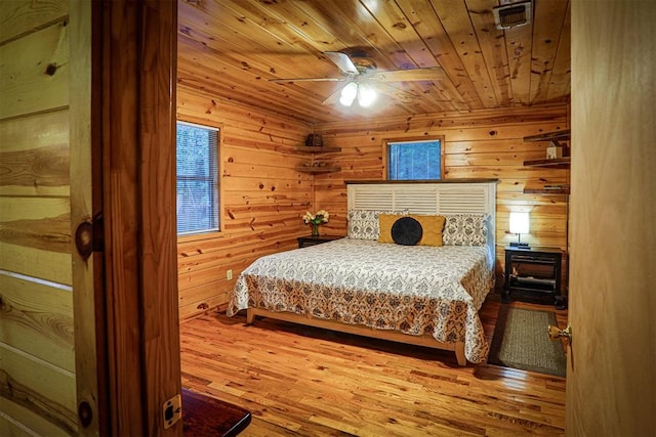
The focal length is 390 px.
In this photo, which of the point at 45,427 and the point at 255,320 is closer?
the point at 45,427

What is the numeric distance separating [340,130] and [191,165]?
2.49 meters

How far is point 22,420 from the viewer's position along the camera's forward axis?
0.84 m

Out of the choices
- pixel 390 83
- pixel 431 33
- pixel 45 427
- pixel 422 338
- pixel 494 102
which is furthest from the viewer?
pixel 494 102

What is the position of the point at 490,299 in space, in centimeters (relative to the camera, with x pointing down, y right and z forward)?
(98, 197, 467)

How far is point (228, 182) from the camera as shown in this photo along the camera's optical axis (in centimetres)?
432

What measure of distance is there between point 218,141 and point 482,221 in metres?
3.15

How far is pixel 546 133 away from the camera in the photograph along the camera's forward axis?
4.29 m

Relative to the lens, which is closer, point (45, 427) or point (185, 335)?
point (45, 427)

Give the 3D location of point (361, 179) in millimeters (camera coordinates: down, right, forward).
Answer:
(-563, 481, 5566)

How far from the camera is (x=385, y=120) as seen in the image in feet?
17.6

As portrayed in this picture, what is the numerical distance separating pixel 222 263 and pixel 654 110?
4169 millimetres

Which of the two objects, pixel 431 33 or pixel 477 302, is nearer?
pixel 431 33

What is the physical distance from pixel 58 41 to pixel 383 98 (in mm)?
3891

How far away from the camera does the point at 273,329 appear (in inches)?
144

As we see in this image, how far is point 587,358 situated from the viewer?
2.95ft

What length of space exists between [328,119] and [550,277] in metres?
3.52

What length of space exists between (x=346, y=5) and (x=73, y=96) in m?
1.83

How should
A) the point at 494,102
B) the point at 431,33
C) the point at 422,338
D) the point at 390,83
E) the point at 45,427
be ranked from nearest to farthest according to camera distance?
the point at 45,427
the point at 431,33
the point at 422,338
the point at 390,83
the point at 494,102

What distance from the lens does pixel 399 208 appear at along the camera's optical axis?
5.26m

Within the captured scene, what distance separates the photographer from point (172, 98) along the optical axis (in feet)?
2.45

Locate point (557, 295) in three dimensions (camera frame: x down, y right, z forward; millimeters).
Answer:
(841, 2507, 4215)

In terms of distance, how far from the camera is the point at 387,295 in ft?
10.1
